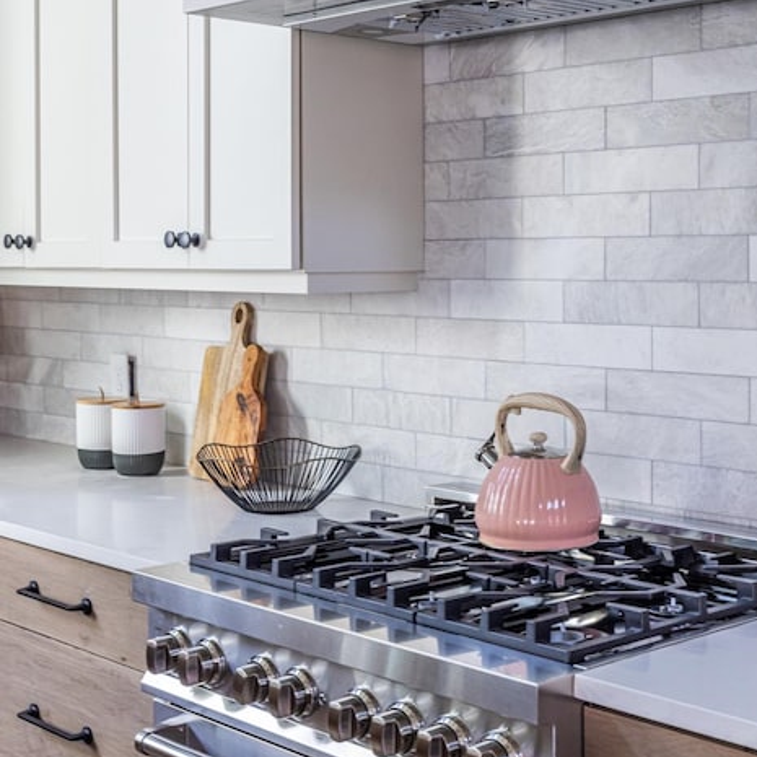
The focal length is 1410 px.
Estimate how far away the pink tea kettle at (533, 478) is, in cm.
211.1
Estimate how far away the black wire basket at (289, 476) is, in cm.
288.1
